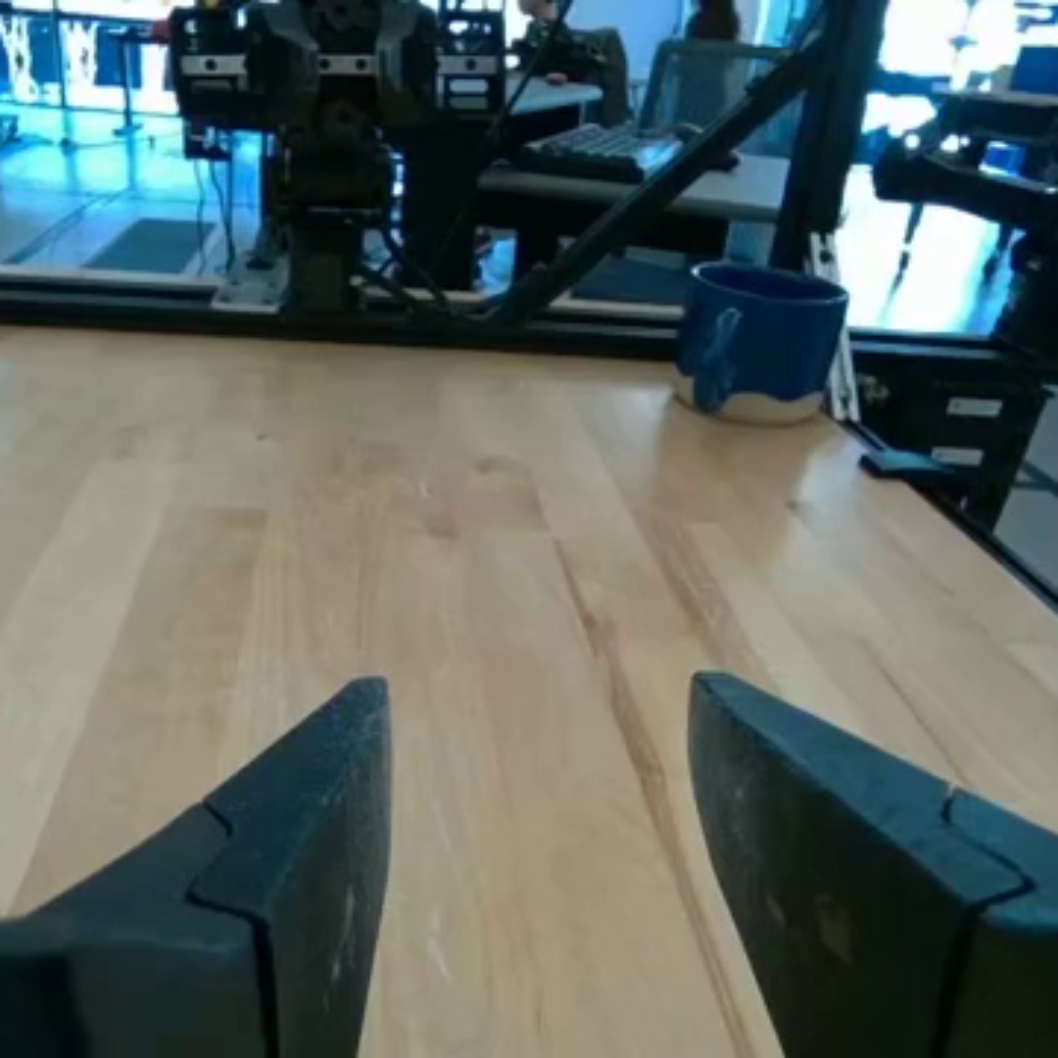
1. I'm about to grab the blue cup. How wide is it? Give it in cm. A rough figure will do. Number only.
10
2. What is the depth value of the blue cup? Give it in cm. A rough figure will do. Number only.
60
